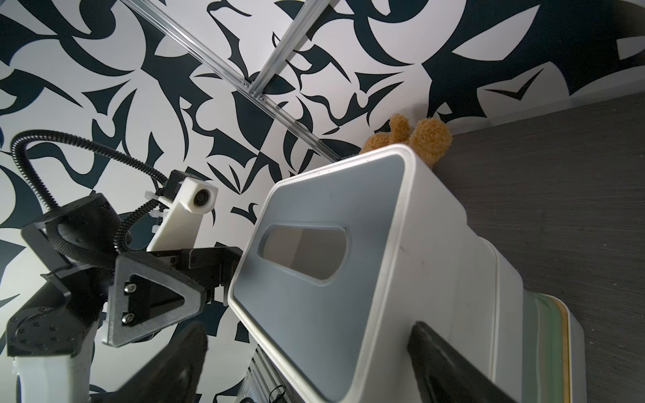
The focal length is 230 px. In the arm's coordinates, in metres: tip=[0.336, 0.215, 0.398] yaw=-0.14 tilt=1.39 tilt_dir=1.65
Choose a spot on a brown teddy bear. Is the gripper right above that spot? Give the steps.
Brown teddy bear: at (428, 140)
Spot straight below the gripper: (336, 340)
Error right in the image: about 0.060 m
Error up in the image: about 0.334 m
Image right, in the arm's axes = (cos(yaw), sin(yaw)) = (cos(-0.14), sin(-0.14)) = (0.990, -0.140)
Image up, in the arm's axes = (-sin(yaw), cos(yaw)) = (0.140, 0.990)
Move = error right * image right + error up * image up = 0.060 * (0.990, -0.140) + 0.334 * (0.140, 0.990) = (0.106, 0.322) m
New position = tip + move = (0.336, 0.215) + (0.106, 0.322) = (0.442, 0.537) m
Distance to move = sqrt(0.106^2 + 0.322^2) = 0.339 m
Lined up (within 0.02 m)? 0.339 >= 0.02, so no
